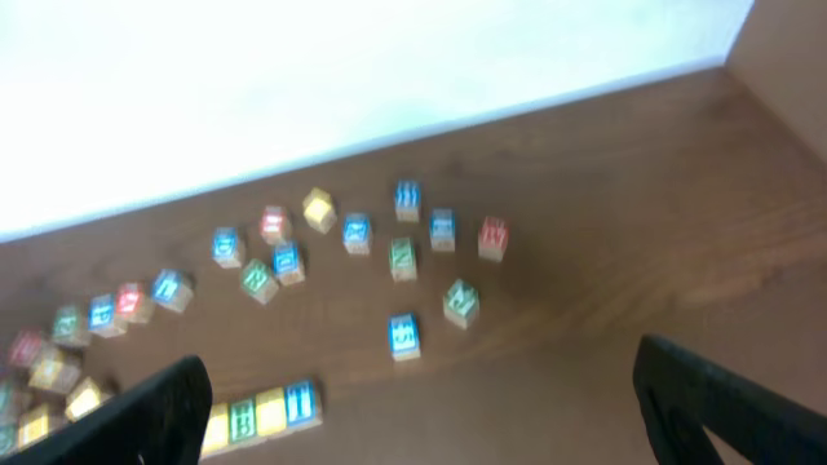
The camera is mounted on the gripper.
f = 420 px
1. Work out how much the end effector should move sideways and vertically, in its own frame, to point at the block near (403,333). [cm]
1 cm to the left and 22 cm down.
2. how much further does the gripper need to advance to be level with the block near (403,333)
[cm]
30 cm.
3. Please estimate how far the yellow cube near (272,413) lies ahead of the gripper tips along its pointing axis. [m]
0.24 m.
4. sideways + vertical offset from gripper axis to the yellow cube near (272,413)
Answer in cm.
14 cm to the left and 28 cm down.
